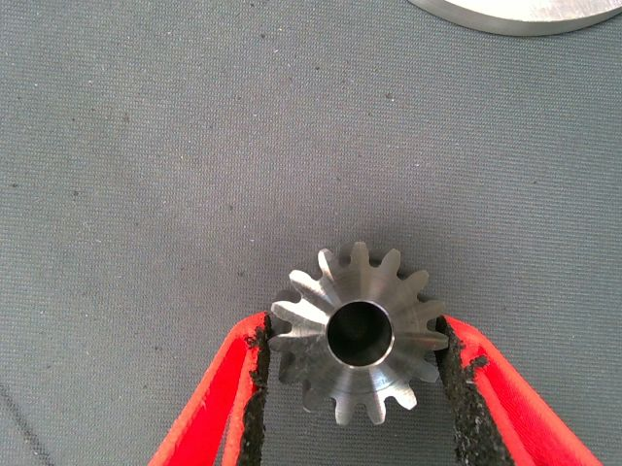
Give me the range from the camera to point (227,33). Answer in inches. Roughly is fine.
4 in
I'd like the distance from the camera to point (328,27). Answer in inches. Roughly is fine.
4 in
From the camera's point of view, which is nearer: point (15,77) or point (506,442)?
point (506,442)
